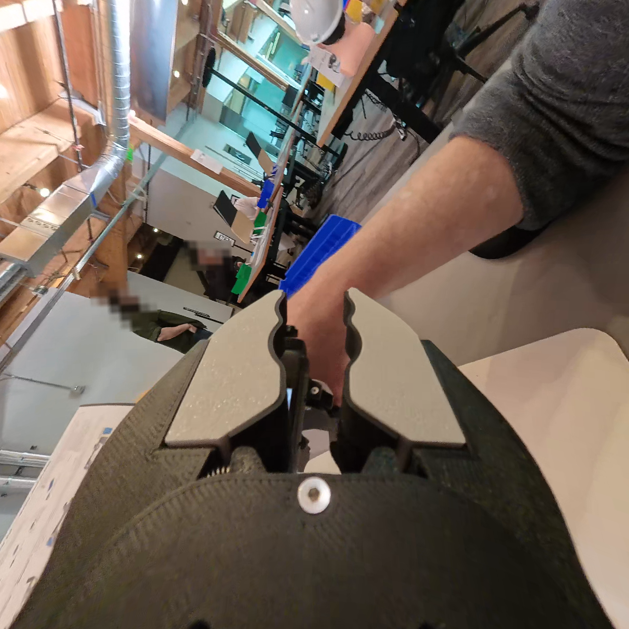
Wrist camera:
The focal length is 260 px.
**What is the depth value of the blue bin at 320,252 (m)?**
0.660 m.

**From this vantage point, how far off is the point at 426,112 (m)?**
2.082 m.

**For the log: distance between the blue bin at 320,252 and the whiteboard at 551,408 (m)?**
0.530 m.

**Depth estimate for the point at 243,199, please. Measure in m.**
3.690 m.

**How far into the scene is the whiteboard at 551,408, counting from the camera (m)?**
0.222 m.

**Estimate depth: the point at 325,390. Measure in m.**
0.208 m.

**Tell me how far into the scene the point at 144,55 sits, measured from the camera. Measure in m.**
3.308 m.

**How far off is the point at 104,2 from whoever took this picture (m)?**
2.466 m.

